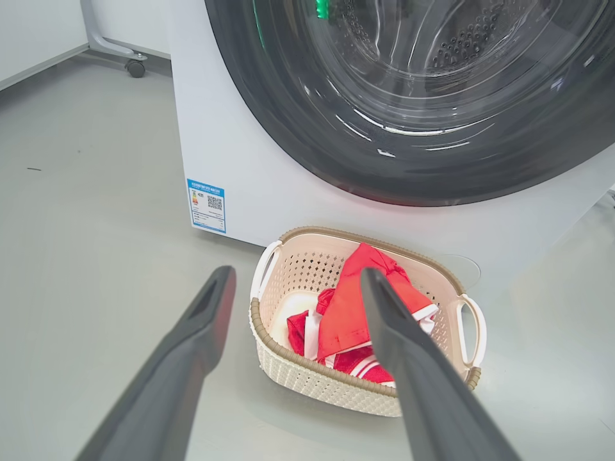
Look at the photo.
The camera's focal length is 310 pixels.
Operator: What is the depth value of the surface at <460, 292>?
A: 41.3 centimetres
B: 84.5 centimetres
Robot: A: 41.3 centimetres
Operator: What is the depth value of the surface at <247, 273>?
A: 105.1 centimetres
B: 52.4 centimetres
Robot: B: 52.4 centimetres
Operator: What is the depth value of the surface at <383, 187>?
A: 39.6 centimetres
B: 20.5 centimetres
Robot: A: 39.6 centimetres
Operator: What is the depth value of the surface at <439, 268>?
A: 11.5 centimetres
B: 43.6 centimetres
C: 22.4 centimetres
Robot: B: 43.6 centimetres
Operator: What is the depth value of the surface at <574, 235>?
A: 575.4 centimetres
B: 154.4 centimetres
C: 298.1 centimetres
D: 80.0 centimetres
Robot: D: 80.0 centimetres
